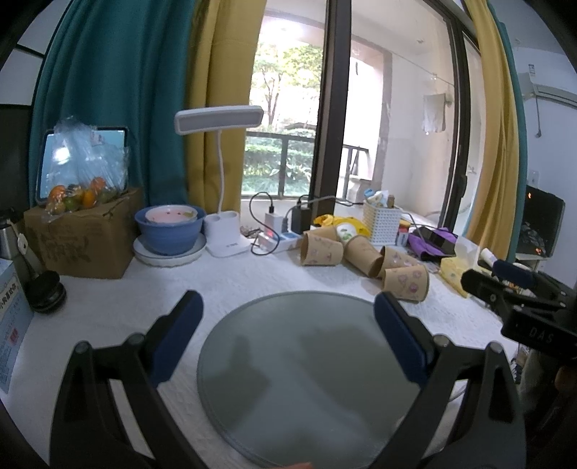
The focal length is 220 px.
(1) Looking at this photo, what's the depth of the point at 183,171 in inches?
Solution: 18.5 inches.
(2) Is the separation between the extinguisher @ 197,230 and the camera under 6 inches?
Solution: I can't spot any extinguisher.
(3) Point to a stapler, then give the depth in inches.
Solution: I don't see a stapler.
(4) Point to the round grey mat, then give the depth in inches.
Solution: 307,375, 8.7 inches
